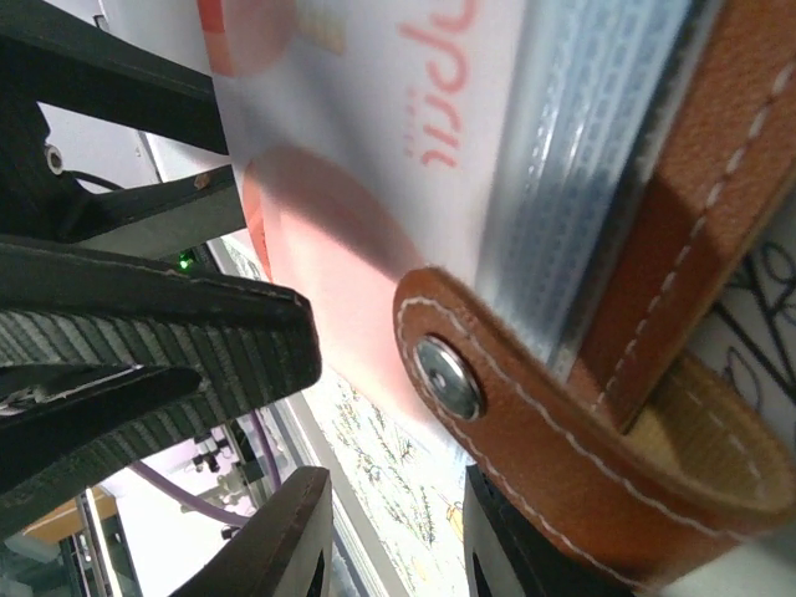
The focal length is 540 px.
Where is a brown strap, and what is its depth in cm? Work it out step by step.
Location: (647, 498)
Edge pixels: (453, 278), (725, 550)
Apparent size = √((725 - 453)² + (550 - 278)²) = 385 px
Real size ≈ 3.1 cm
Depth = focal length · real size / apparent size = 540 · 3.1 / 385 = 4.3 cm
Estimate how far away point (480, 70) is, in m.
0.051
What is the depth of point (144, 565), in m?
3.230
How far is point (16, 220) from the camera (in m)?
0.109
